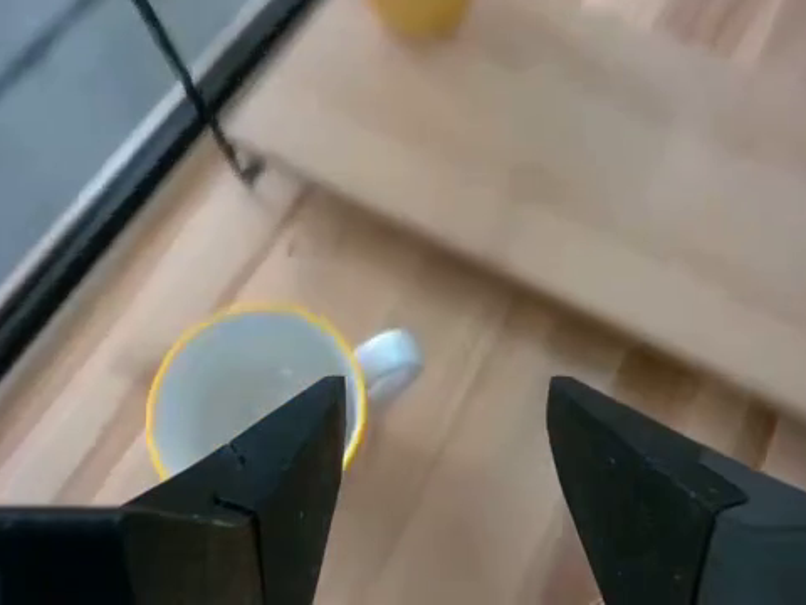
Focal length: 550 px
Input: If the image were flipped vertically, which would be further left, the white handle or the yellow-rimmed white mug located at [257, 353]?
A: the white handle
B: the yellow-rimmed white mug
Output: B
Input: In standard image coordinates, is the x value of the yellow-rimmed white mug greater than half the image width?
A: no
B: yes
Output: A
